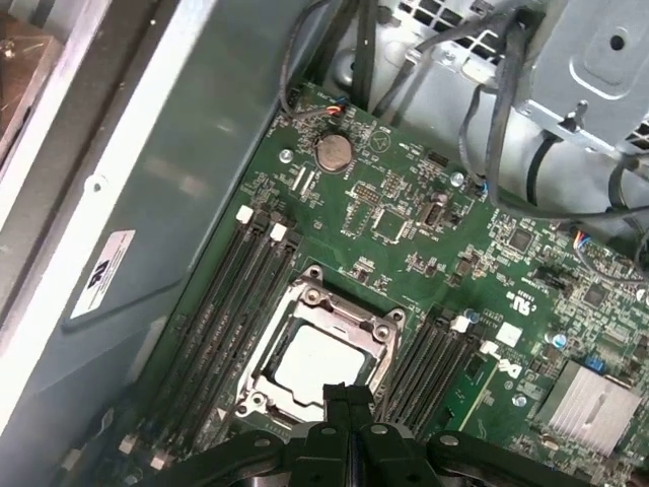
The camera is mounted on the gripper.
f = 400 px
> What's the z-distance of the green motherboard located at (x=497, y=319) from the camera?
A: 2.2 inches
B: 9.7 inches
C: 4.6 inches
B: 9.7 inches
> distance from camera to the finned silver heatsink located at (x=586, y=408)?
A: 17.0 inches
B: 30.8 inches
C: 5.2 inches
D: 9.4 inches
D: 9.4 inches
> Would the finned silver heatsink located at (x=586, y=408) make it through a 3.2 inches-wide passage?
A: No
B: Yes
B: Yes
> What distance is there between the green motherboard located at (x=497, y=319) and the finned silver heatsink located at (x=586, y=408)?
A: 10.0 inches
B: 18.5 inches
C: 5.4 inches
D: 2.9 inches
D: 2.9 inches
